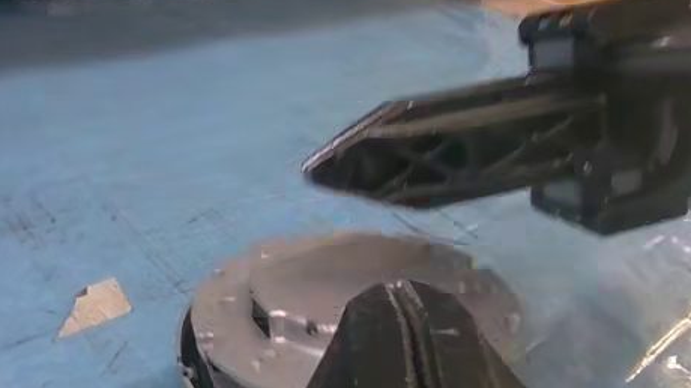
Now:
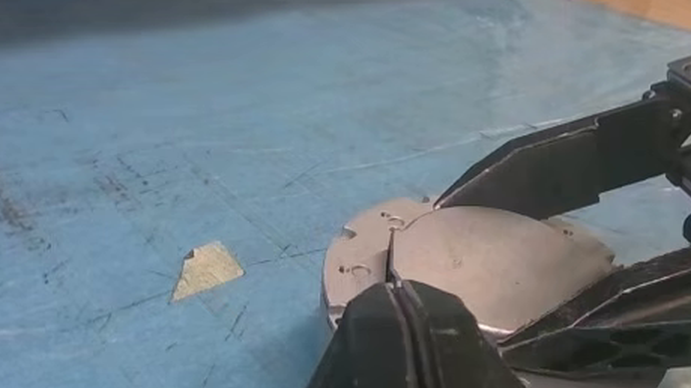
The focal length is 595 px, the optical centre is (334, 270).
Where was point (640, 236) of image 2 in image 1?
[530, 262]
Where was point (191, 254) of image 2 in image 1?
[84, 292]
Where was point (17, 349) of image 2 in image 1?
out of view
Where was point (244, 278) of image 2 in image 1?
[130, 315]
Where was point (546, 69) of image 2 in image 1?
hidden
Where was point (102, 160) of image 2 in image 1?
[16, 197]
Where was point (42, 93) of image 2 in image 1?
out of view
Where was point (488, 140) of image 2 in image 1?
hidden
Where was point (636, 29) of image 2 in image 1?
hidden
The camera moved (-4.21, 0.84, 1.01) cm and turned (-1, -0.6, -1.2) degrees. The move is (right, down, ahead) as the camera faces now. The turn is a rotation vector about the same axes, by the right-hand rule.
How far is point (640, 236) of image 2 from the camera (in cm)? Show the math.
In image 1: (530, 262)
Lens distortion: small
With the camera's turn undone = (530, 262) rotated by (1, 0.6, 1.2) degrees = (537, 256)
Parallax in x = 537 - 640 = -103 px
Pixels from centre = 537 - 334 = 203 px
Depth = (focal length * move right - pixels from centre * move ahead) / parallax = (595 * (-4.21) - 203 * 1.01) / (-103) = (-2504.95 - 205.03) / (-103) = -2709.98 / (-103) = 26.3 cm
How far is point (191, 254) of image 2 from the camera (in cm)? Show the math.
In image 1: (84, 292)
Lens distortion: small
With the camera's turn undone = (84, 292) rotated by (1, 0.6, 1.2) degrees = (91, 276)
Parallax in x = 91 - 191 = -100 px
Pixels from centre = 91 - 334 = -243 px
Depth = (focal length * move right - pixels from centre * move ahead) / parallax = (595 * (-4.21) - (-243) * 1.01) / (-100) = (-2504.95 - (-245.43)) / (-100) = -2259.52 / (-100) = 22.6 cm
